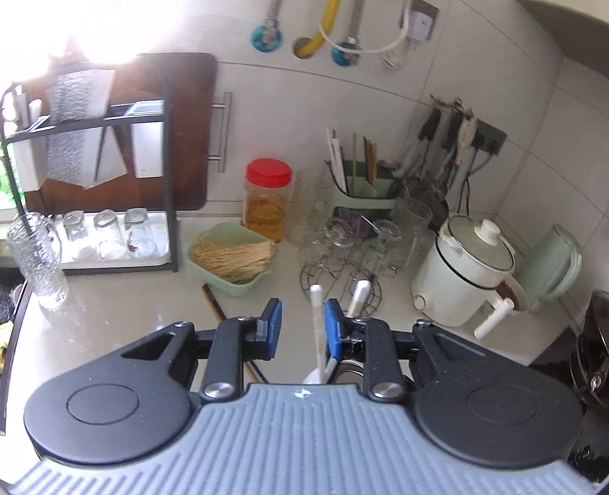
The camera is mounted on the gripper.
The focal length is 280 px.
[request] Which is more close to camera, the dark stick @ (213, 302) or point (172, 365)?
[reply] point (172, 365)
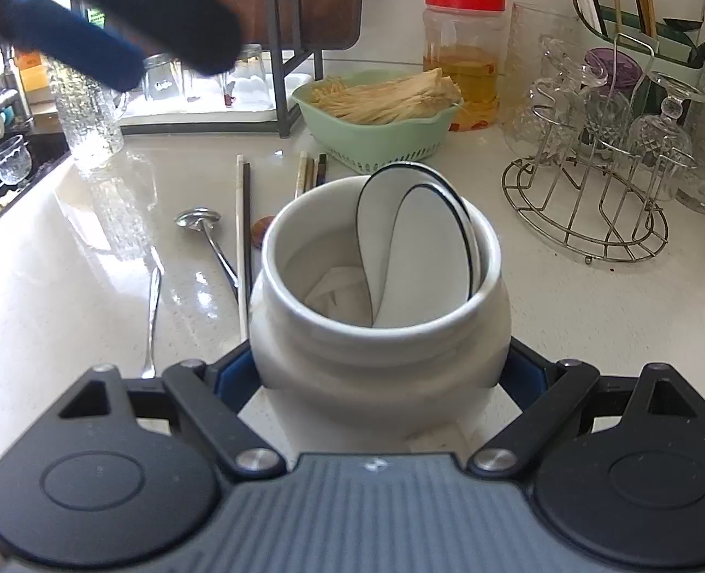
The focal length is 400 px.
[request] Which is more close to camera, the white ceramic jar @ (380, 346) or the silver spoon @ (206, 226)?
[reply] the white ceramic jar
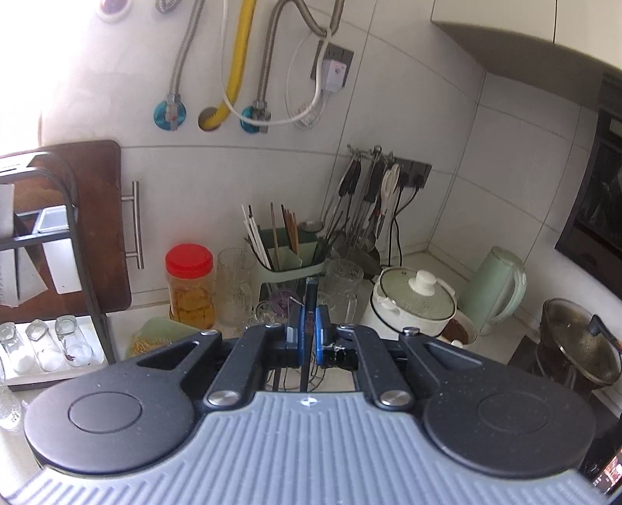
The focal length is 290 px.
[request] Which is more close to camera, point (471, 202) or point (167, 338)?
[reply] point (167, 338)
